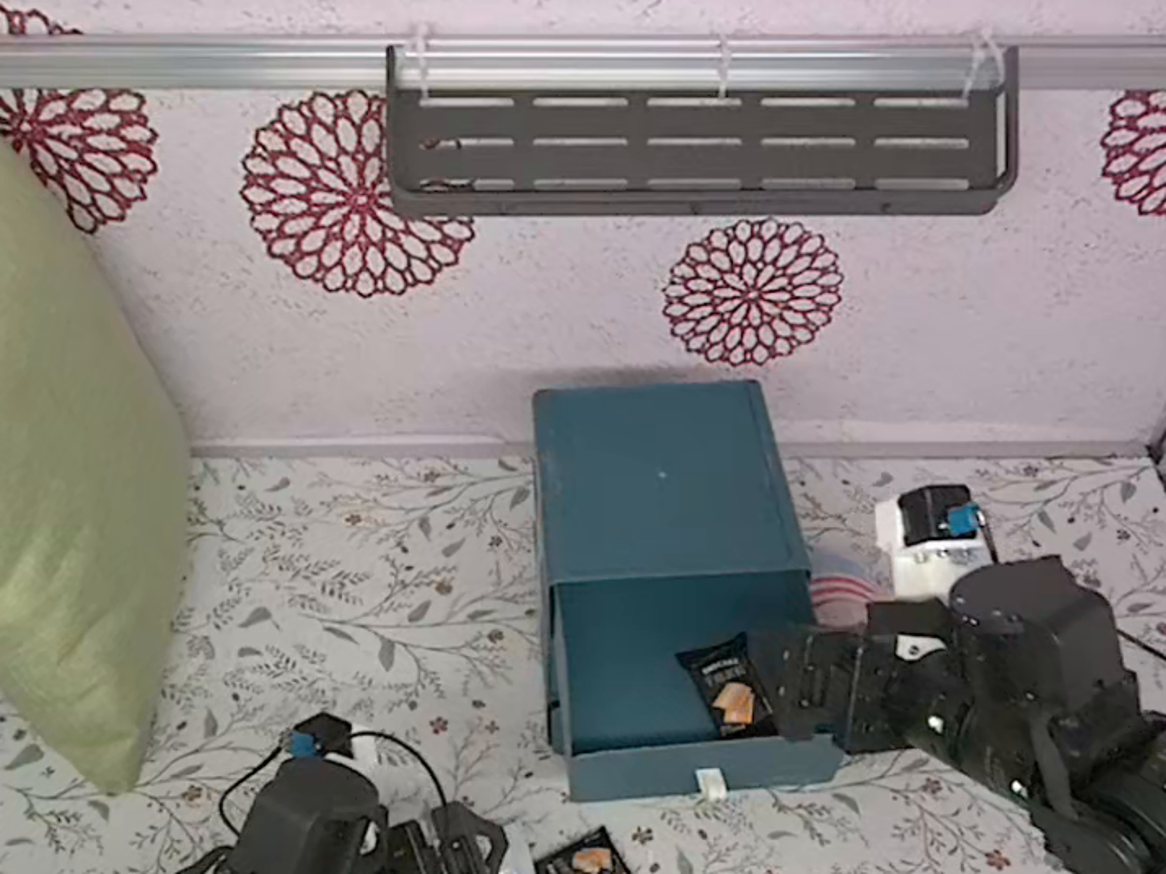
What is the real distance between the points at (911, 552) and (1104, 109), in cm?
58.3
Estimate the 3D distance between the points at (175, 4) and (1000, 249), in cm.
74.0
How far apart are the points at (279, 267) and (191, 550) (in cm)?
28.3
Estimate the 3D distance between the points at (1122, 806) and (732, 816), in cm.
49.1
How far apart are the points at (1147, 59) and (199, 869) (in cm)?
91.9
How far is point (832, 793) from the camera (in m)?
0.994
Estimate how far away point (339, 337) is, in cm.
118.1
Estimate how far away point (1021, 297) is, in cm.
115.9
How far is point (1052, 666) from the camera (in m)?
0.535
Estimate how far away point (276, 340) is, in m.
1.185
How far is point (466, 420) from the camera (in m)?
1.266
